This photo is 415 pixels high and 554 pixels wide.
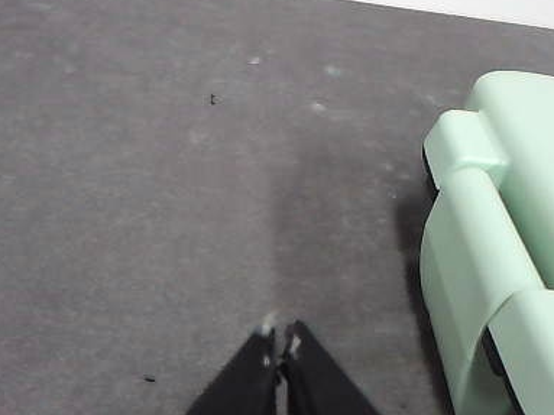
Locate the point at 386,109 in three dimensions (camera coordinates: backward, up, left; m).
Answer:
(-0.479, 0.072, -0.081)

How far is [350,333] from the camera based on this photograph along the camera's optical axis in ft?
0.947

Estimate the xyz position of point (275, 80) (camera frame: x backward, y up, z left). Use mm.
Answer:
(-491, 96, 1)

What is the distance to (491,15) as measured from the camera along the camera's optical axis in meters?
0.697

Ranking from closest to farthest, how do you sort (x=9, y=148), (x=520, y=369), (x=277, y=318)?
1. (x=520, y=369)
2. (x=277, y=318)
3. (x=9, y=148)

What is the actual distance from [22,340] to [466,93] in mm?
391

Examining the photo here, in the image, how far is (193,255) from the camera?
0.315m

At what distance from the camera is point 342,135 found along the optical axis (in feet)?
1.429

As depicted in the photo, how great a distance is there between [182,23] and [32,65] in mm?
151

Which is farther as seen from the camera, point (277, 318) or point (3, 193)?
point (3, 193)

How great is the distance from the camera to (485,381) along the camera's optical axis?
0.783ft

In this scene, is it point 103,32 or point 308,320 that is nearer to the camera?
point 308,320

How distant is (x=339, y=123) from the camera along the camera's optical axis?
44.9cm

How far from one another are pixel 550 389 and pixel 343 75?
370mm

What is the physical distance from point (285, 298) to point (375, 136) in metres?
0.179

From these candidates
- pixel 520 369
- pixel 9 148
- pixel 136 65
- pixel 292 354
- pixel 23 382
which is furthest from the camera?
pixel 136 65

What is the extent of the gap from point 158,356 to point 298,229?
11.1cm

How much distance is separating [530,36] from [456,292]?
50.2 cm

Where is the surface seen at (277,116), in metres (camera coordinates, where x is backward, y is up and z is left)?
(-0.445, 0.062, 0.000)

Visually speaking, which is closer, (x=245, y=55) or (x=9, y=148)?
(x=9, y=148)

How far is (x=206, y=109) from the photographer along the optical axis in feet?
1.433

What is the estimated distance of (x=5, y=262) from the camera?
0.958 ft

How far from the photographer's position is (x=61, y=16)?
526 mm
